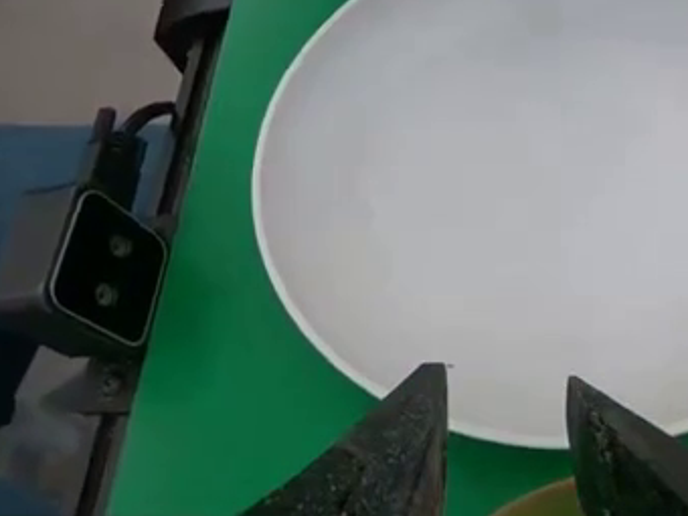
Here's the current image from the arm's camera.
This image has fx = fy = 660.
How much is the distance from the spot at pixel (387, 258) to the spot at pixel (152, 425), in mm? No need to be exact. Approx. 94mm
How much is the distance from the spot at pixel (446, 102) to the spot at pixel (381, 340), in mm? No need to be exact. Approx. 98mm
How much is the distance from the spot at pixel (375, 357) to the spot at pixel (425, 436), in mm? No need to be exact. Approx. 115mm
Where along the depth axis is the spot at pixel (152, 425), counting from the camera, in mm? No need to be exact. Approx. 221mm
